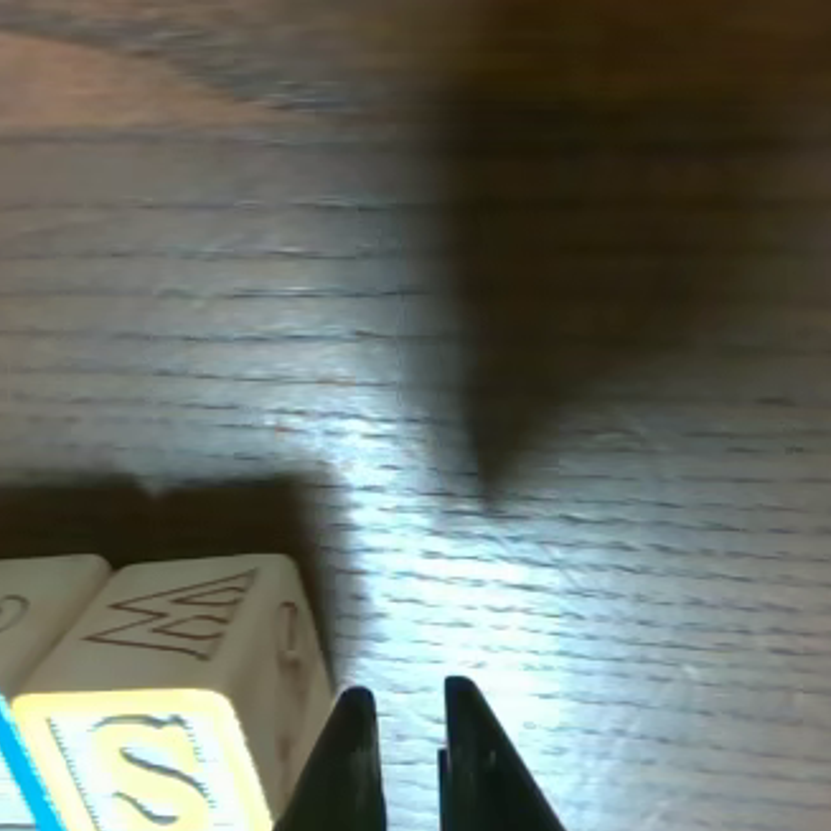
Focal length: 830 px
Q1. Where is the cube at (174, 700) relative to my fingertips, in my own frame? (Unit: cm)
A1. left 2.5, then up 0.4, then forward 0.5

